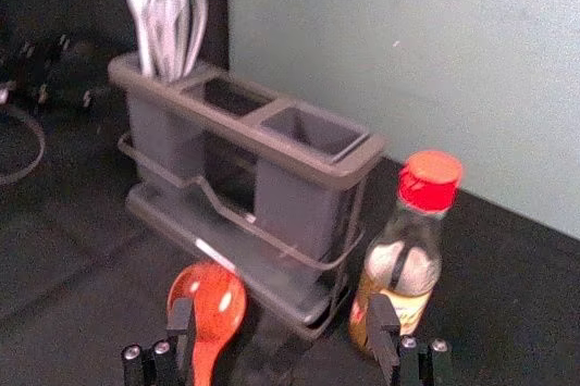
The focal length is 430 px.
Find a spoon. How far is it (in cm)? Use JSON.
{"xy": [217, 291], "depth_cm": 34.5}
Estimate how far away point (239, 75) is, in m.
1.099
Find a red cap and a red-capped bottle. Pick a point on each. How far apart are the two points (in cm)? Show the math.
Red cap: at (432, 173), depth: about 23.9 cm
Red-capped bottle: at (403, 257), depth: about 26.7 cm
Offset across the image: about 5.4 cm
Depth offset = 26.7 - 23.9 = 2.8 cm
Straight-line distance = sqrt(offset across the image^2 + depth offset^2) = sqrt(5.4^2 + 2.8^2) = 6.1 cm
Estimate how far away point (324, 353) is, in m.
0.324
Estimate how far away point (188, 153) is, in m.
0.393
